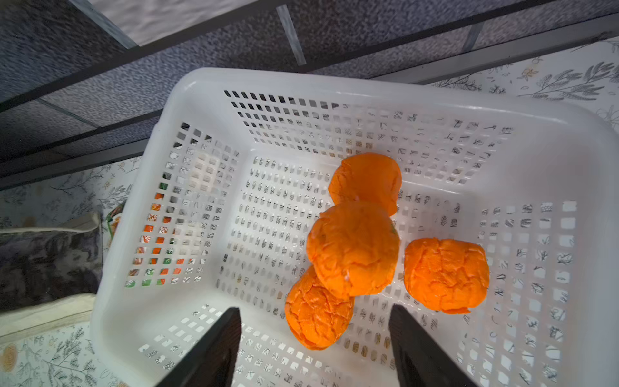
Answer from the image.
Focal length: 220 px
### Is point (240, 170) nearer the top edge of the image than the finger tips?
yes

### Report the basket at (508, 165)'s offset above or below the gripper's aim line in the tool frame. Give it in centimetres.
up: 2.9 centimetres

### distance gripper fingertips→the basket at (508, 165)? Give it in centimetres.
around 19.4 centimetres

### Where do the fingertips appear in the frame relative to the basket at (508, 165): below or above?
below

